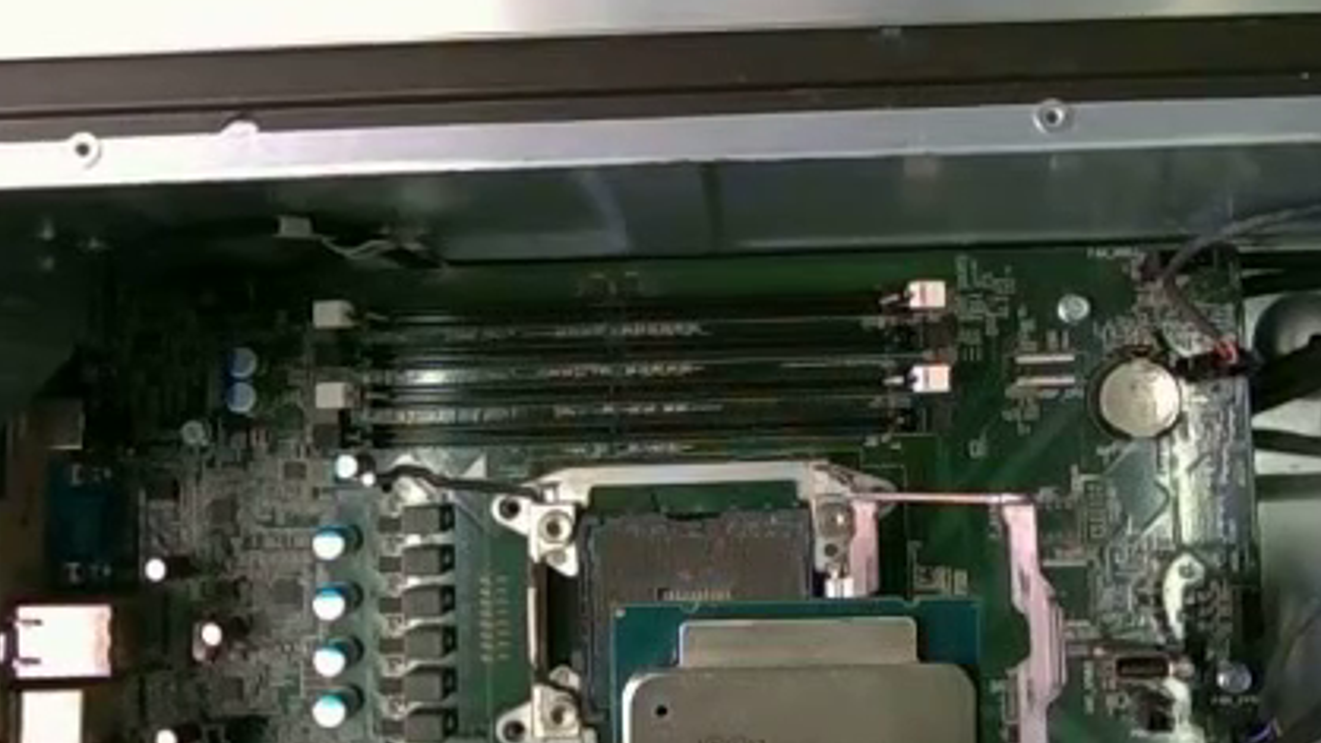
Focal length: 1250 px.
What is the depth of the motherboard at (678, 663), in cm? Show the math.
Actual size ~ 30.2 cm
Endpoints: (18, 679), (1262, 650)
Apparent size = sqrt((1262 - 18)**2 + (679 - 650)**2) = 1244 px
Distance = focal length * actual size / apparent size = 1250 * 30.2 / 1244 = 30.3 cm
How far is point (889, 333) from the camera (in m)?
0.32
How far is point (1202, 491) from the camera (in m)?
0.32
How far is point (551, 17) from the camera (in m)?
0.35
